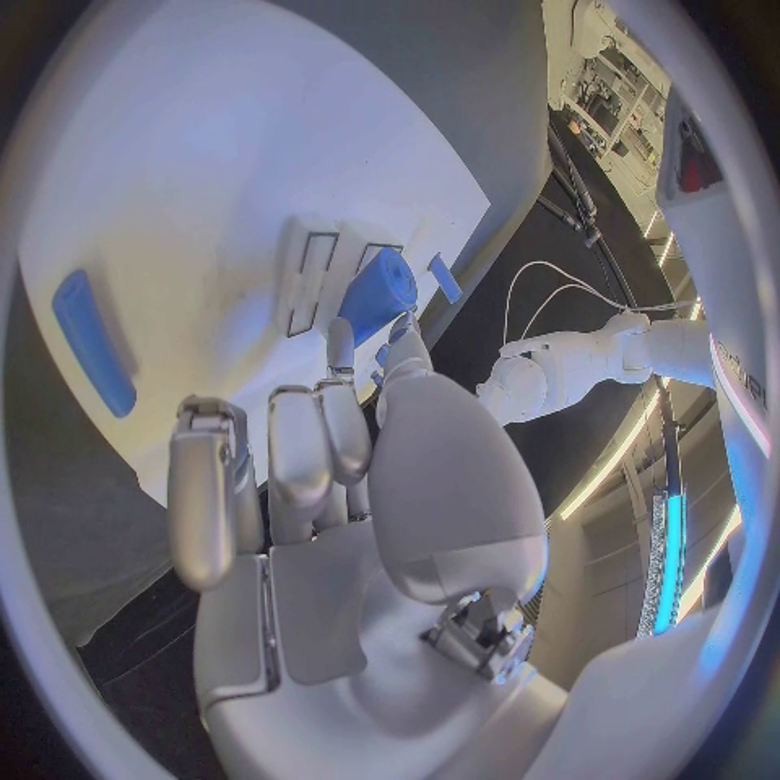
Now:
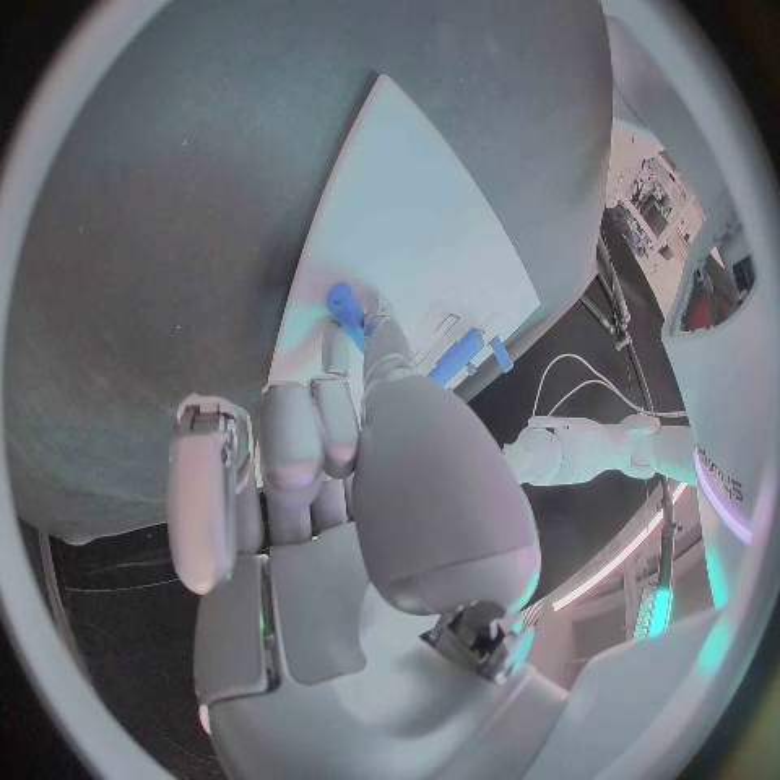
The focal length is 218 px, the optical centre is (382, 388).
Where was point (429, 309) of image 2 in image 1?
[281, 244]
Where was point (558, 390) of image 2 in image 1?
[529, 304]
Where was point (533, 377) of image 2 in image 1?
[498, 296]
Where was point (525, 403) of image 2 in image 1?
[495, 327]
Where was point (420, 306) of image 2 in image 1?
[257, 246]
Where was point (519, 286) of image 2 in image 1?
[448, 176]
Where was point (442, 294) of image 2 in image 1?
[293, 211]
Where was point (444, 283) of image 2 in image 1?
[283, 190]
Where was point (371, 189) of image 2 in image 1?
out of view
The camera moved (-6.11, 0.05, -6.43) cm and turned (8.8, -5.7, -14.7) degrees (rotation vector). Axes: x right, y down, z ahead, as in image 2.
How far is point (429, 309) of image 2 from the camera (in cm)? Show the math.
Match in image 1: (281, 244)
Lens distortion: too large to triangulate
Depth by eye: about 16.3 cm
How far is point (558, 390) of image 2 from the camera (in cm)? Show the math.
Match in image 1: (529, 304)
Lens distortion: too large to triangulate
Depth by eye: about 59.9 cm
